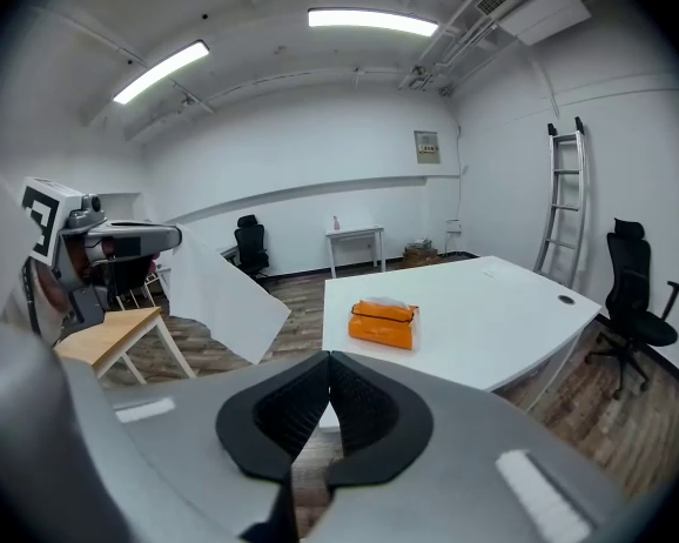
### What's the camera's distance to the surface at x=422, y=228?
A) 8.50 m B) 15.65 m C) 2.51 m D) 4.61 m
C)

### In this picture, how far from the camera is the surface at x=479, y=189?
A) 1.89 m B) 4.00 m
A)

### Camera distance of the surface at x=208, y=187?
A) 4.14 m B) 2.02 m
B)

### Work out whether the surface at x=388, y=216 or the surface at x=304, y=347 is the more distant one.
A) the surface at x=304, y=347 B) the surface at x=388, y=216
B)

